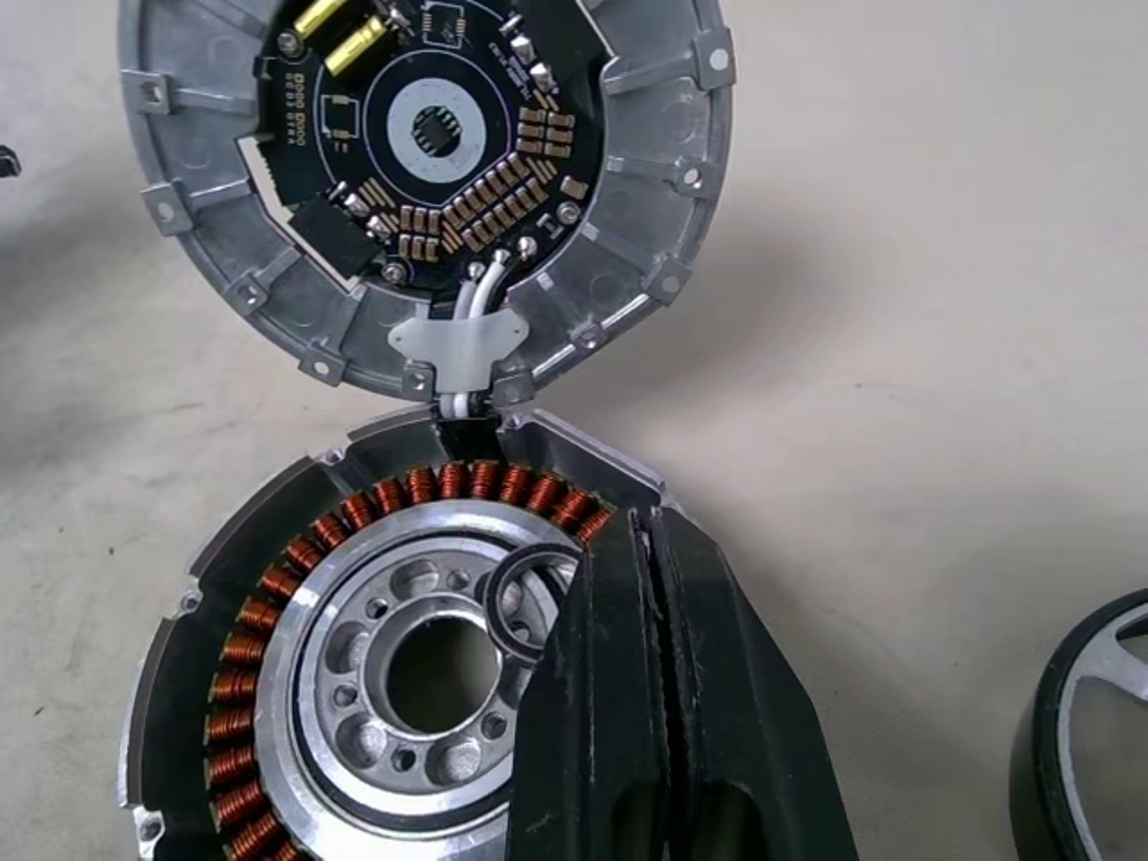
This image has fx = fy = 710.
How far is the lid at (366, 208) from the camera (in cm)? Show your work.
Actual span ≈ 8.7 cm
Edge pixels: (149, 208), (713, 208)
Span in pixels = 713 - 149 = 564 px
Depth = focal length * actual span / span in pixels = 710 * 8.7 / 564 = 11.0 cm
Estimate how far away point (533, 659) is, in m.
0.10
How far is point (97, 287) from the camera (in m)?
0.21
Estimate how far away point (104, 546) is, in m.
0.15
